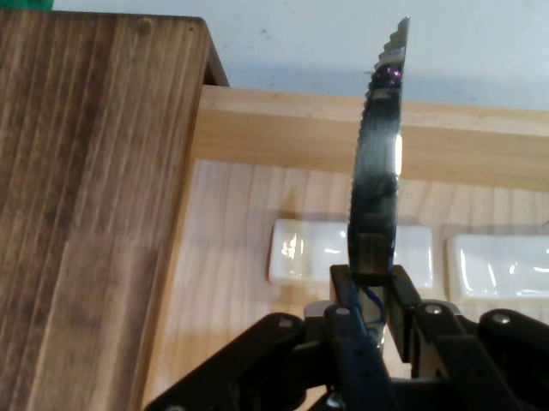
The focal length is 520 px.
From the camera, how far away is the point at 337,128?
0.30 meters

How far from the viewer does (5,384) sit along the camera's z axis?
0.25 meters

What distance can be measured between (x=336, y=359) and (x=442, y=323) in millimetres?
35

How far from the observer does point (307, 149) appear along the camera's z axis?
0.33 meters

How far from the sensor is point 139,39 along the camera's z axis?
0.946ft

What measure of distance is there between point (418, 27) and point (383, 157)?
1.009 ft

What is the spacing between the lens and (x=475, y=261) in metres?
0.33

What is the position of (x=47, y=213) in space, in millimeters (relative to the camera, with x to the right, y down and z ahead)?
(-116, 4, 267)

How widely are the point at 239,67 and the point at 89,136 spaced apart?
19.0 centimetres

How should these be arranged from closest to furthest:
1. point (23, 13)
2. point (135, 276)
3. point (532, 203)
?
point (135, 276)
point (23, 13)
point (532, 203)

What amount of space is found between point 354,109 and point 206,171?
133mm

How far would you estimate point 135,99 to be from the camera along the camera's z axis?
0.28m

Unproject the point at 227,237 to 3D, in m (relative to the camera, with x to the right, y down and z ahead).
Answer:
(-0.033, 0.023, 0.366)

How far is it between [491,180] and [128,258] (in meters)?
0.24

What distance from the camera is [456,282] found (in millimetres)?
334

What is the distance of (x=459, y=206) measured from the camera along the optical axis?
35.8cm

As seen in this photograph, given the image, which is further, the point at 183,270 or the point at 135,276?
the point at 183,270

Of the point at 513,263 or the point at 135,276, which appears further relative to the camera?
the point at 513,263

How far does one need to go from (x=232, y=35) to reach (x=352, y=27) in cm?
10.2

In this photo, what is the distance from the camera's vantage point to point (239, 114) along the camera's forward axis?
0.30 metres

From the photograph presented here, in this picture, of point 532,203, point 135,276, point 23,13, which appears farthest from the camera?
point 532,203

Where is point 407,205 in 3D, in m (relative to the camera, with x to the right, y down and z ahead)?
(0.092, 0.001, 0.361)
